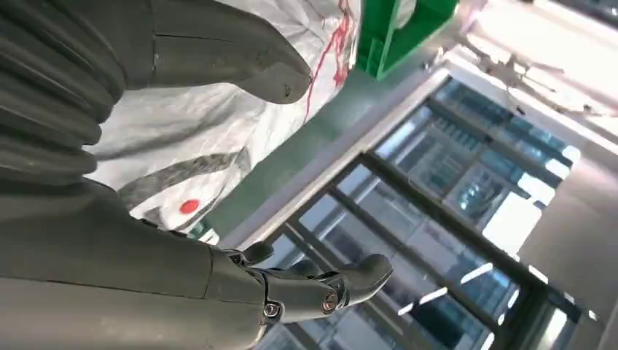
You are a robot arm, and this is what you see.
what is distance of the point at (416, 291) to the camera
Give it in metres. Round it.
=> Looks like 3.2 m.
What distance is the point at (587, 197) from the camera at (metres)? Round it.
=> Roughly 3.2 m from the viewpoint.
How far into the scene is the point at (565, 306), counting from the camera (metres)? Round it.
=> Somewhere near 2.9 m.
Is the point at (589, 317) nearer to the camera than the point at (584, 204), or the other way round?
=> The point at (589, 317) is closer to the camera.
